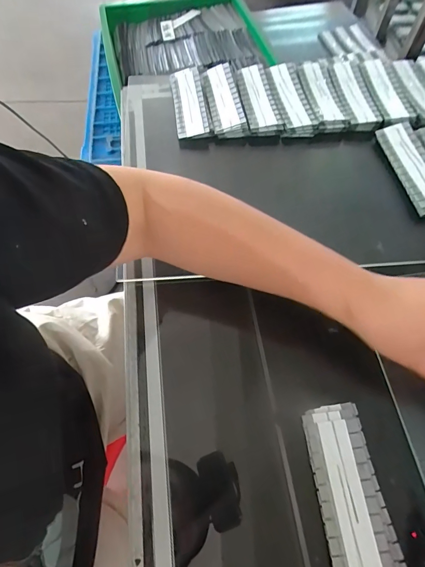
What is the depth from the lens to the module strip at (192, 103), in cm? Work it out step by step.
Edge pixels: (183, 69), (194, 138)
Actual size parallel to the image plane ≈ 9.1 cm
Apparent size = √((194 − 183)² + (138 − 69)²) = 70 px
Focal length ≈ 340 px
Distance from the camera = focal length × actual size ÷ apparent size = 340 × 9.1 ÷ 70 = 44.2 cm
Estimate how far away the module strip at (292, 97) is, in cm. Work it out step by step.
Edge pixels: (281, 63), (303, 137)
Actual size parallel to the image plane ≈ 10.2 cm
Apparent size = √((303 − 281)² + (137 − 63)²) = 77 px
Distance from the camera = focal length × actual size ÷ apparent size = 340 × 10.2 ÷ 77 = 45.0 cm
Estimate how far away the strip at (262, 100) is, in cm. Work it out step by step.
Edge pixels: (249, 66), (269, 135)
Actual size parallel to the image plane ≈ 9.4 cm
Apparent size = √((269 − 249)² + (135 − 66)²) = 72 px
Distance from the camera = focal length × actual size ÷ apparent size = 340 × 9.4 ÷ 72 = 44.4 cm
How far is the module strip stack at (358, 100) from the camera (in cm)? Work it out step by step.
Edge pixels: (340, 60), (368, 131)
Actual size parallel to the image plane ≈ 10.2 cm
Apparent size = √((368 − 340)² + (131 − 60)²) = 76 px
Distance from the camera = focal length × actual size ÷ apparent size = 340 × 10.2 ÷ 76 = 45.6 cm
